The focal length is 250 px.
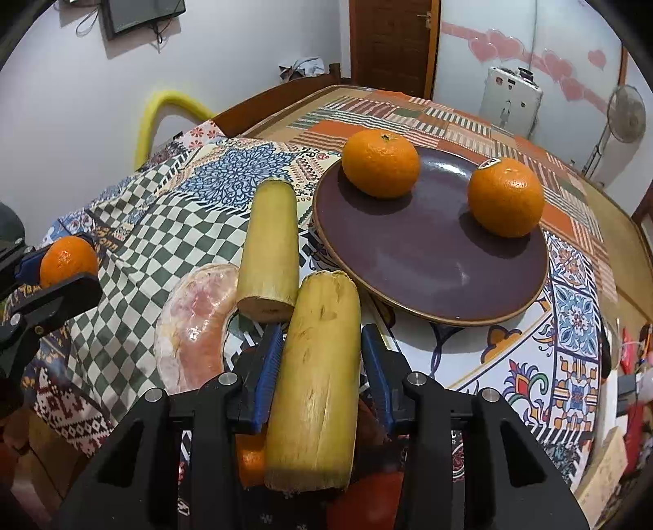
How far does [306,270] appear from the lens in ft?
0.56

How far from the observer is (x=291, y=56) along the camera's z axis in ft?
4.66

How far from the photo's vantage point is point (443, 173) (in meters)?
0.21

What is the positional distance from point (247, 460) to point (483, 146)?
3.161 feet

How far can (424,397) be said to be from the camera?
6.7cm

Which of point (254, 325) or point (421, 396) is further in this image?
point (254, 325)

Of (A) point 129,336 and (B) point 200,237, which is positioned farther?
(B) point 200,237

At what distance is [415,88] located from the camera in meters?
1.86

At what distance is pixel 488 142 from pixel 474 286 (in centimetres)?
88.2

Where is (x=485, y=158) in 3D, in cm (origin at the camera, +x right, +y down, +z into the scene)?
(52.0, -35.1, 60.6)

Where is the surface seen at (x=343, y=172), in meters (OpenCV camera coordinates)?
(0.021, -0.084, 0.204)

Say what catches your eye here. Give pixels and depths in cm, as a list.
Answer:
- pinkish peeled fruit segment (192, 322): 13.1 cm

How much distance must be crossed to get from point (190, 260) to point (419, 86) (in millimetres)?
2639

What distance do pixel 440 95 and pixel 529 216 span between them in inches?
78.04

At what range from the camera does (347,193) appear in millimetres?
196

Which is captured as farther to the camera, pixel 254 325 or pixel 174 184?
pixel 174 184

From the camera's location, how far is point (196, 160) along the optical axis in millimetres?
295

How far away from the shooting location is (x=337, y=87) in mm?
1021
